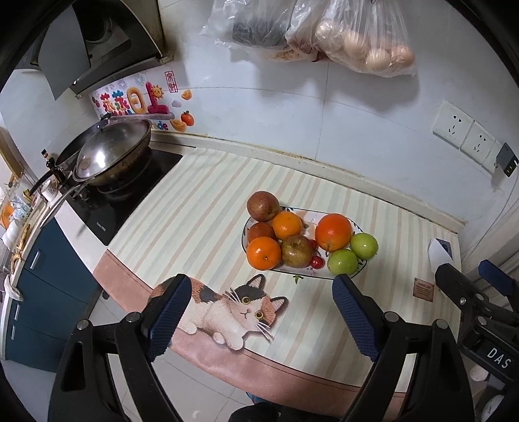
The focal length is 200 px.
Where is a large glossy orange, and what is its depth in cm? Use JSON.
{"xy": [334, 227], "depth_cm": 36.3}
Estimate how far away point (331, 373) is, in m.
0.27
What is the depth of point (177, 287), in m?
0.10
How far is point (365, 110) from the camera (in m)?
0.34
